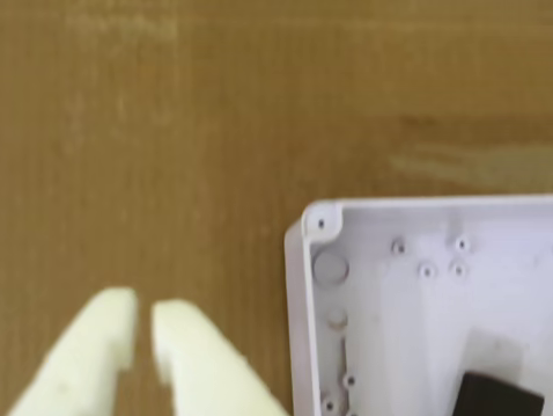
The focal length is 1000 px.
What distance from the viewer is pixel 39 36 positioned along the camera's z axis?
12.18 inches

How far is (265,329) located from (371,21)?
107mm

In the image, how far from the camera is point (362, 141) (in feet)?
1.04

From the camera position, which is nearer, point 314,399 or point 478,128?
point 314,399

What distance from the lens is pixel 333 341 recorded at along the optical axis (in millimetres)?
304

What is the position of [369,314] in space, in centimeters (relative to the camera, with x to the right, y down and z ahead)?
(2.9, 3.3, 30.7)

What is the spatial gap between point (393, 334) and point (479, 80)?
0.292ft

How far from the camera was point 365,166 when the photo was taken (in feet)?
1.04

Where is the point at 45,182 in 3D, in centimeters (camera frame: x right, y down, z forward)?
(-7.0, -0.8, 30.3)

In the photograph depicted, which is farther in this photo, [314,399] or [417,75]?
[417,75]

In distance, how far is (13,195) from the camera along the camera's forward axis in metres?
0.30

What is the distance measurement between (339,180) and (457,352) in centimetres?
6.5

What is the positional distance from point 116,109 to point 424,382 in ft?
0.42

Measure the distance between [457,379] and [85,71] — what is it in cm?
15.0

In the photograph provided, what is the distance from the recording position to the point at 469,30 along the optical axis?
12.96 inches

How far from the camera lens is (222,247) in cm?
30.7

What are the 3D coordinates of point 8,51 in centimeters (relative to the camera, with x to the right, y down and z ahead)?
(-8.3, -4.9, 30.8)

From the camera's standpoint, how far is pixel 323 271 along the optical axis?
307mm

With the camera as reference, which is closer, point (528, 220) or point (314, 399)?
point (314, 399)

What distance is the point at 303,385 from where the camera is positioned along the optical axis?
0.880 ft

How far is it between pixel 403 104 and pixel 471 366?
0.282 ft
